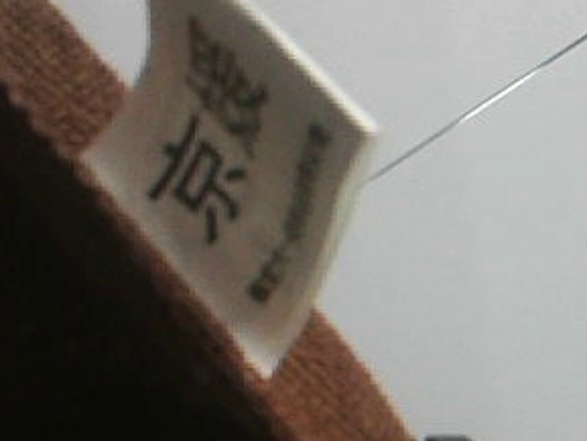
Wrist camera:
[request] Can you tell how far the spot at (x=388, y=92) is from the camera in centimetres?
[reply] ~86.0 centimetres
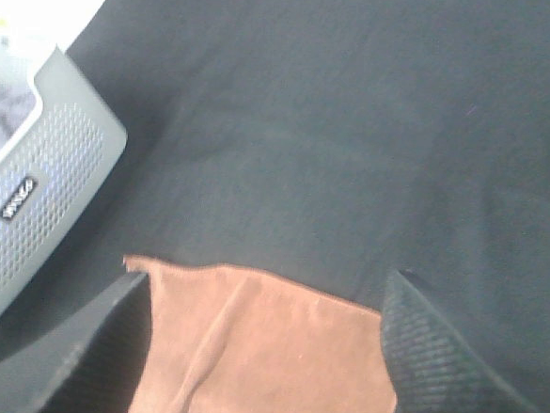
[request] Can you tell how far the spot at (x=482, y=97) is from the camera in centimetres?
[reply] ~53.1 centimetres
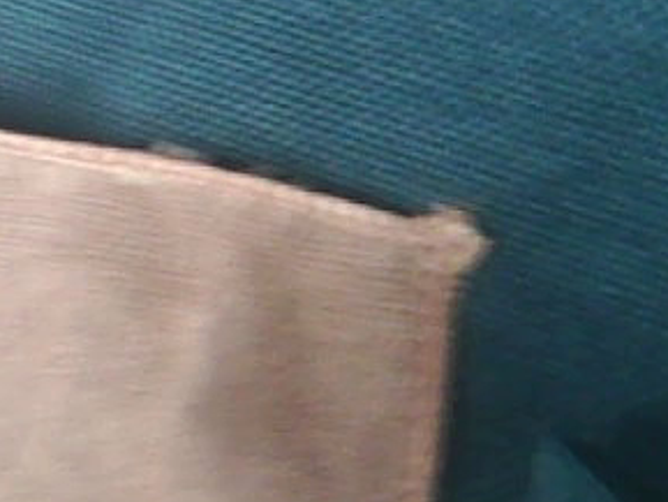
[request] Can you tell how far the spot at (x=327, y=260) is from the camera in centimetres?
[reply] ~14.1 centimetres
